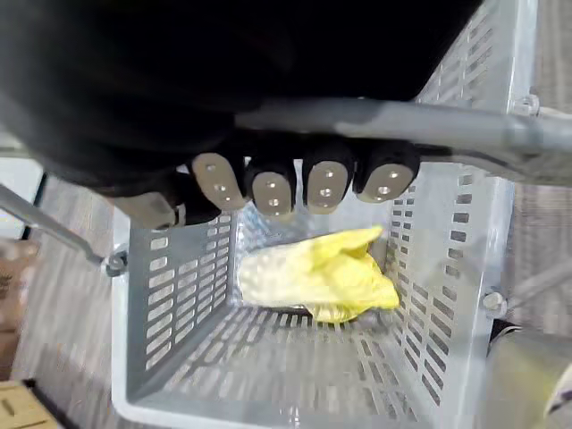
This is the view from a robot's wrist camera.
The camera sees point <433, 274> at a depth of 0.23 metres.
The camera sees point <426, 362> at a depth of 0.21 metres.
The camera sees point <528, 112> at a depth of 0.14 metres.
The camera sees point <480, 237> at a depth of 0.16 metres.
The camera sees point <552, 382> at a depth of 0.11 metres.
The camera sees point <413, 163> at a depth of 0.07 metres.
